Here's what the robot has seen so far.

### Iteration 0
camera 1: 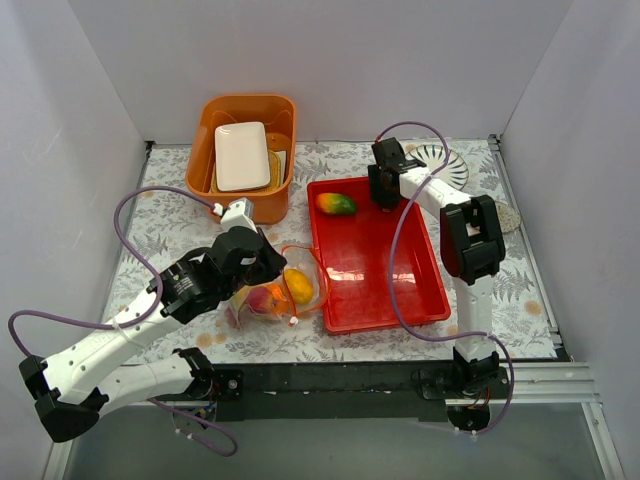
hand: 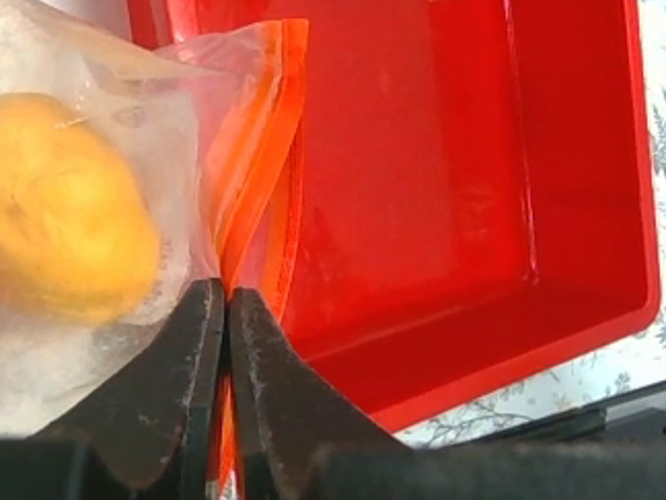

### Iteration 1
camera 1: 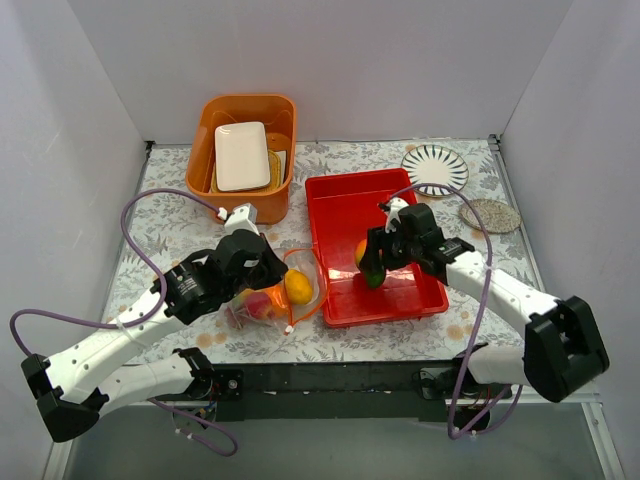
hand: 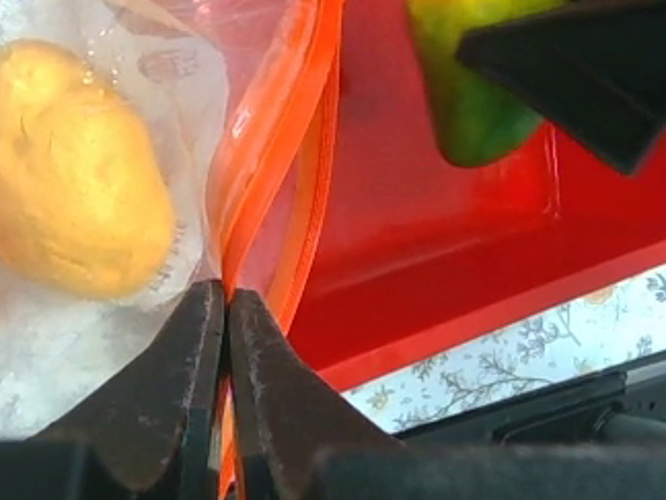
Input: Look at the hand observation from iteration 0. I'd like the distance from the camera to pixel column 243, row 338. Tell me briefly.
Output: 112 mm, roughly.
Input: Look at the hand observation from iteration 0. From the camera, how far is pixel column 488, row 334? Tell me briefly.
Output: Looks like 456 mm.
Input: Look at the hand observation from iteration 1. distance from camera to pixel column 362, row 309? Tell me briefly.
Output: 394 mm, roughly.
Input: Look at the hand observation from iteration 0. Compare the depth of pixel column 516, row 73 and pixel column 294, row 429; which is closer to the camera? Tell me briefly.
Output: Pixel column 294, row 429, I think.
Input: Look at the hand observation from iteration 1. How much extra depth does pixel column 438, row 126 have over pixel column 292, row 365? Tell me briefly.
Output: Looks like 250 mm.
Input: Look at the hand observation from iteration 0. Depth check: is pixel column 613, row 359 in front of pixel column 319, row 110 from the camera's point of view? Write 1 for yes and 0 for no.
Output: 0
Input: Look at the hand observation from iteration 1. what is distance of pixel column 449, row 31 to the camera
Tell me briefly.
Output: I'd say 319 mm.
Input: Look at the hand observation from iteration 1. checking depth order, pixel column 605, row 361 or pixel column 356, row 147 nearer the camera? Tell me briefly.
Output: Pixel column 356, row 147, it seems.
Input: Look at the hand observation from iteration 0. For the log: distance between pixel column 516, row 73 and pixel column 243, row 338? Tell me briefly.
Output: My estimate is 435 mm.
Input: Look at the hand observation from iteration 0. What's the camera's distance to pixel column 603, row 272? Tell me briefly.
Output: 498 mm.
